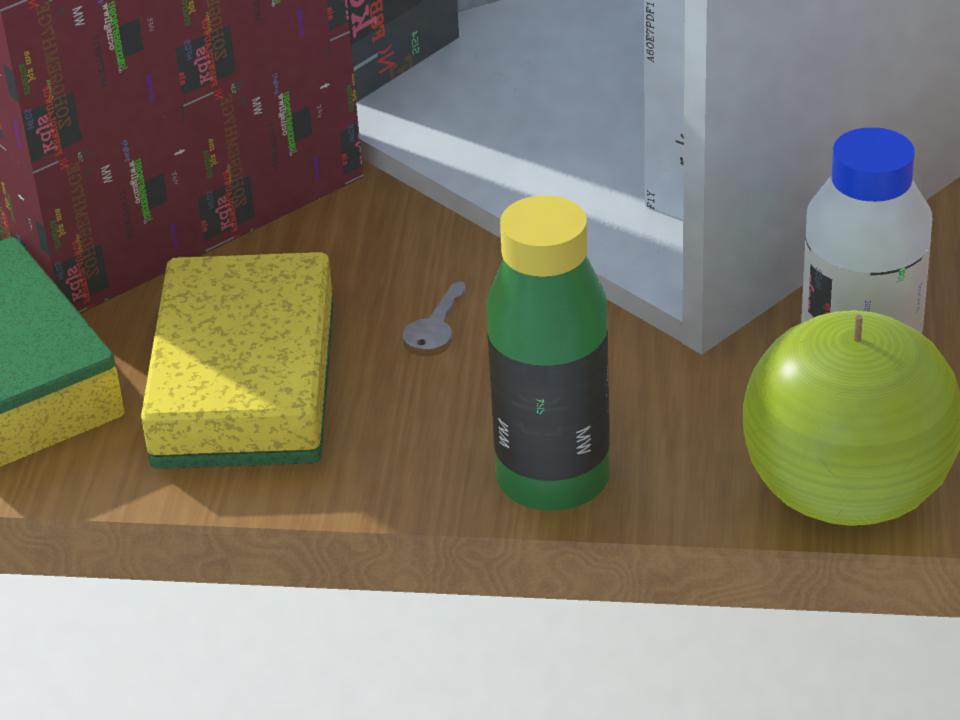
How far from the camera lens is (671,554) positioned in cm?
86.8

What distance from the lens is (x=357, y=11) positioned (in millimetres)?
1061

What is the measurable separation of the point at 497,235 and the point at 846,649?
997 millimetres

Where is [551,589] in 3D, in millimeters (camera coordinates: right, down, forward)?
(27, 85, 886)

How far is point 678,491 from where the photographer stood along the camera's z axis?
890mm

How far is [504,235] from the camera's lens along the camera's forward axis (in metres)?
0.824

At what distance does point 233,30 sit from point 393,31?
0.132 meters

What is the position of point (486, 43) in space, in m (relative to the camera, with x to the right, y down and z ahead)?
(0.003, -0.149, 1.121)

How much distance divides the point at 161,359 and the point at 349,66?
172mm

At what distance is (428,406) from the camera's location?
935mm

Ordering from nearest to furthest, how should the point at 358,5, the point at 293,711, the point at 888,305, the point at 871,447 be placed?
the point at 871,447 < the point at 888,305 < the point at 358,5 < the point at 293,711

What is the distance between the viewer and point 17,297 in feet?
3.118

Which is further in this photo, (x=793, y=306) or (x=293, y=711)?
(x=293, y=711)

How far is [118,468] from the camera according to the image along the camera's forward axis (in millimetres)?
915

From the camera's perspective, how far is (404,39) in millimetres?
1094

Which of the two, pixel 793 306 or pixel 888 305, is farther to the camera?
pixel 793 306

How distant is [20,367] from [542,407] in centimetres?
20.9
